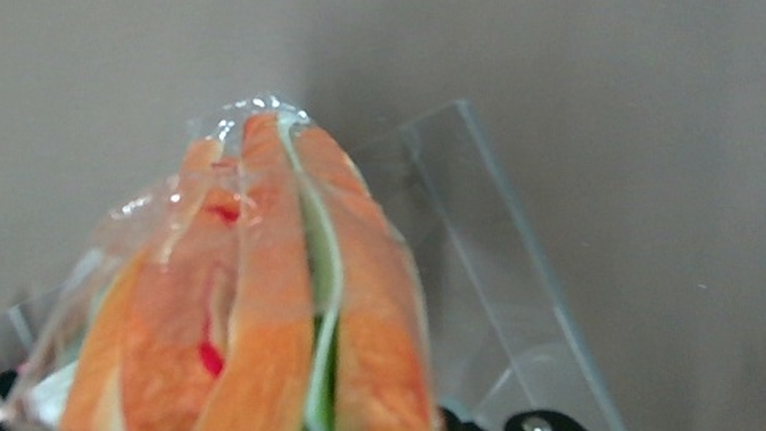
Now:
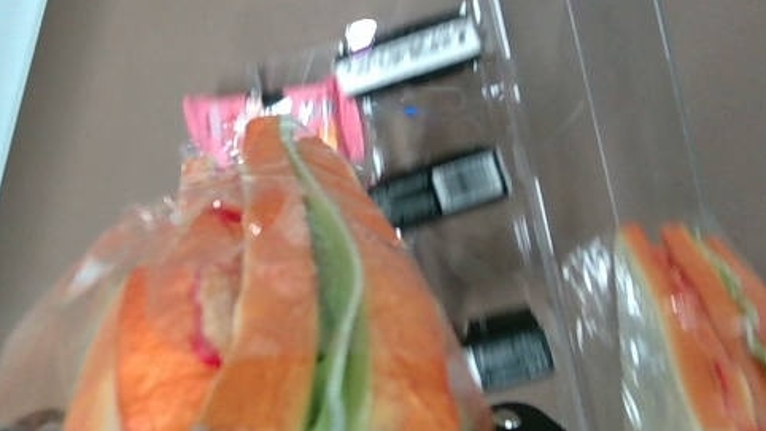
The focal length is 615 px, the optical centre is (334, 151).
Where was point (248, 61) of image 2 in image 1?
[2, 299]
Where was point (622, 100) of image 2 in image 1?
[500, 252]
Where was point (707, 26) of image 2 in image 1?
[580, 137]
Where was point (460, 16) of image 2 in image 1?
hidden
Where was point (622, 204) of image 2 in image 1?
[533, 385]
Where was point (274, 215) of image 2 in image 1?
moved
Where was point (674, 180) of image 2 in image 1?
[590, 339]
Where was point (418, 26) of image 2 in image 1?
hidden
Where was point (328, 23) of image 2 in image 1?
[97, 227]
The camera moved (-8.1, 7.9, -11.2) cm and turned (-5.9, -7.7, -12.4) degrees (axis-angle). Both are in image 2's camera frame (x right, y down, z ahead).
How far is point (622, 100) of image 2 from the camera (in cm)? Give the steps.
In image 1: (500, 252)
Lens distortion: small
With the camera's turn undone = (500, 252) rotated by (5.9, 7.7, 12.4) degrees = (569, 234)
Parallax in y = 234 - 100 = 134 px
Pixels from centre = 234 - 151 = 83 px
Depth = (focal length * move down - pixels from centre * move ahead) / parallax = (615 * 7.9 - 83 * (-11.2)) / 134 = (4858.5 - (-929.6)) / 134 = 5788.1 / 134 = 43.2 cm
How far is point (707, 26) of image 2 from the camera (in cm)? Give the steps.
In image 1: (580, 137)
Lens distortion: small
With the camera's turn undone = (580, 137) rotated by (5.9, 7.7, 12.4) degrees = (686, 137)
Parallax in y = 137 - 26 = 111 px
Pixels from centre = 137 - 151 = -14 px
Depth = (focal length * move down - pixels from centre * move ahead) / parallax = (615 * 7.9 - (-14) * (-11.2)) / 111 = (4858.5 - 156.8) / 111 = 4701.7 / 111 = 42.4 cm
